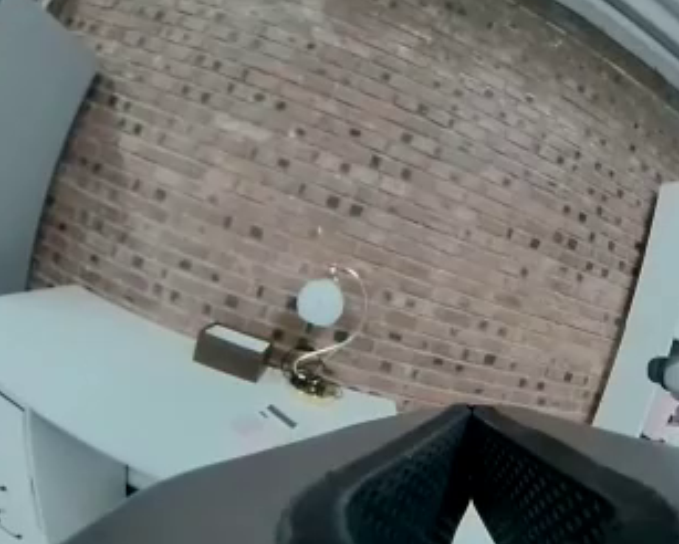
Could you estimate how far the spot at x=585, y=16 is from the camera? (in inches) Around 38.4in.
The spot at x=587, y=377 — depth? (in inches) 43.6in, roughly.
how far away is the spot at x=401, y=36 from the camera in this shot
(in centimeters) 104.7cm or so.
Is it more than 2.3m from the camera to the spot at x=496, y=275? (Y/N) N
